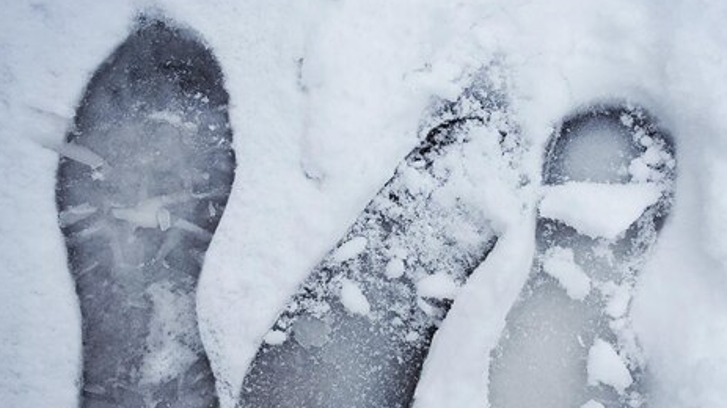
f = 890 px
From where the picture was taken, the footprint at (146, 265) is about 53 centimeters away.
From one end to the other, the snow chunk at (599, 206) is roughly 7 centimeters.
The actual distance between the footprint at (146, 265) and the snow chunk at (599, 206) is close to 27 centimeters.
